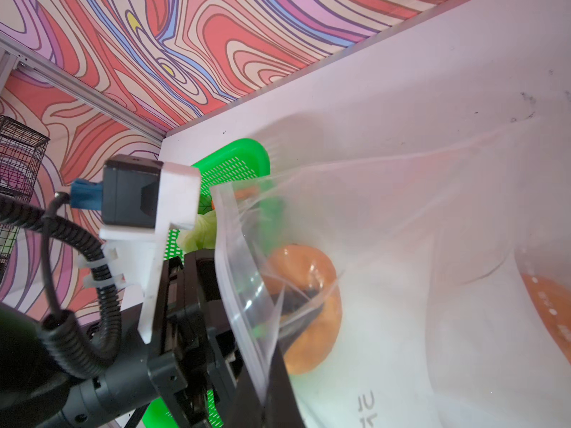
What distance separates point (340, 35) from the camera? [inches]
17.2 inches
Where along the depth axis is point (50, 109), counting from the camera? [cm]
56.3 centimetres
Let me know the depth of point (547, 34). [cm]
28.5 centimetres
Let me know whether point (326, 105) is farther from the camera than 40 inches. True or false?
false
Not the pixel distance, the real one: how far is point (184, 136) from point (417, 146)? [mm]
617 millimetres
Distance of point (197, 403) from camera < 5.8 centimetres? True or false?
false
